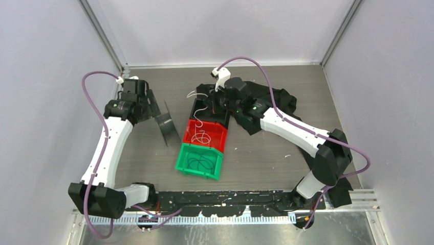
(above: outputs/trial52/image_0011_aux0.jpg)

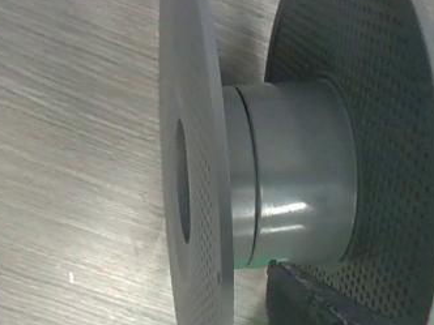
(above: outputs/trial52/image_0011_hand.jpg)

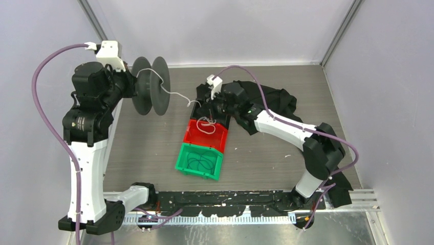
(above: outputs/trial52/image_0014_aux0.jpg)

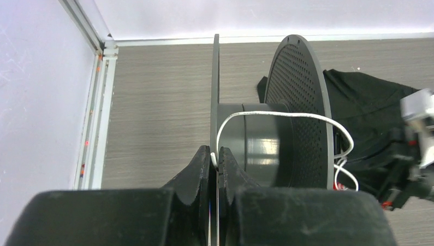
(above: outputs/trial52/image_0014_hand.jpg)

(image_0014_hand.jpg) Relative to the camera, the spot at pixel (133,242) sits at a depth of 29 mm.
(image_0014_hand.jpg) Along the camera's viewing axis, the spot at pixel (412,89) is 606 mm out.
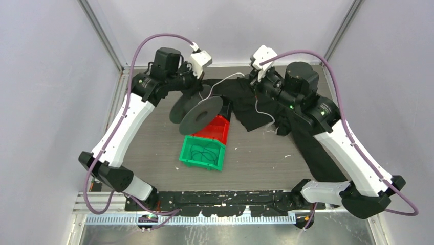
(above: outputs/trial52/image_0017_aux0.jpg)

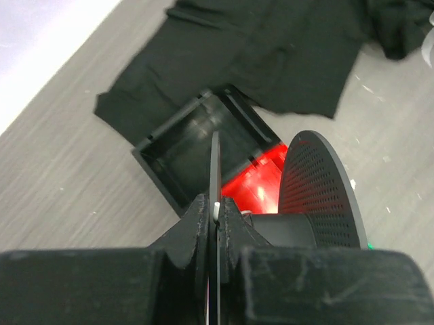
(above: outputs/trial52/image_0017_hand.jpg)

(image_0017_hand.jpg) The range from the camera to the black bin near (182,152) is 479 mm.
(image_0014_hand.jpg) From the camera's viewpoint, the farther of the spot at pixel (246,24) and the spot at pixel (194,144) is the spot at pixel (246,24).
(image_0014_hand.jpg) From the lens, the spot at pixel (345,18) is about 696 mm away.
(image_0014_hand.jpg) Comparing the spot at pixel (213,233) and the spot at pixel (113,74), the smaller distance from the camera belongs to the spot at pixel (213,233).
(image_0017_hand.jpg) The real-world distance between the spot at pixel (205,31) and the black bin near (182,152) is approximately 205 mm.
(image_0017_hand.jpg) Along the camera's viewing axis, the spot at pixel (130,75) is 471 mm out.
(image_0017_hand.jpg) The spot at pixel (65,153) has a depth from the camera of 501 mm.
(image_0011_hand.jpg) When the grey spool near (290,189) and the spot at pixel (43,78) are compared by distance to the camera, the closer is the grey spool near (290,189).
